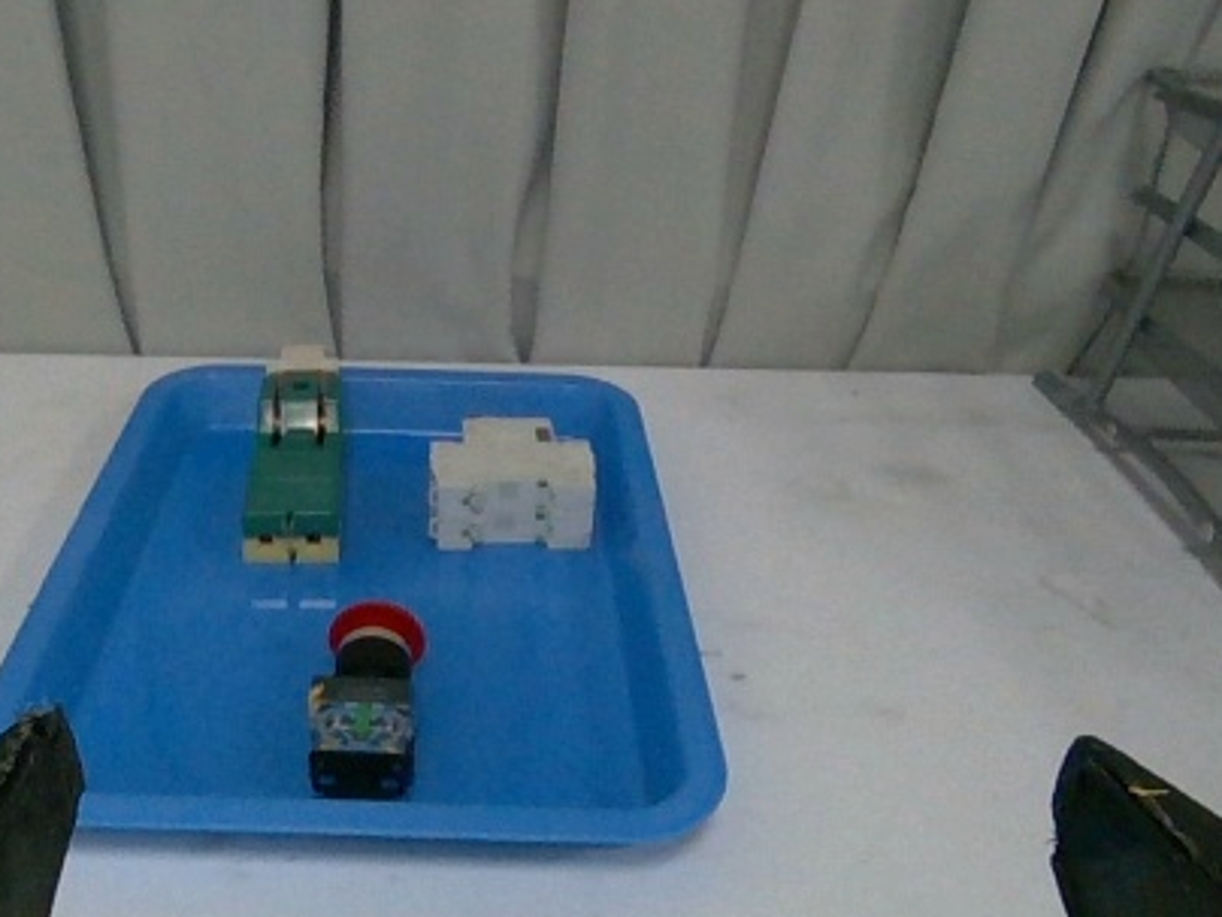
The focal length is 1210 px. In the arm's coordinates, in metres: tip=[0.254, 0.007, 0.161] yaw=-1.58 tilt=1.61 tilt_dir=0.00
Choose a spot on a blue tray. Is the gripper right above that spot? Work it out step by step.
Blue tray: at (179, 652)
Going straight down, the gripper lands: below the image
Error right in the image ≈ -0.112 m
Error up in the image ≈ 0.333 m
Image right, in the arm's axes = (cos(yaw), sin(yaw)) = (cos(-1.58), sin(-1.58)) = (-0.009, -1.000)
Image up, in the arm's axes = (-sin(yaw), cos(yaw)) = (1.000, -0.009)
Move = error right × image right + error up × image up = -0.112 × (-0.009, -1.000) + 0.333 × (1.000, -0.009) = (0.334, 0.109) m
Target = tip + move = (0.254, 0.007) + (0.334, 0.109) = (0.588, 0.116) m
Distance to move = √(0.334² + 0.109²) = 0.351 m
Lined up (within 0.02 m)? 0.351 ≥ 0.02, so no
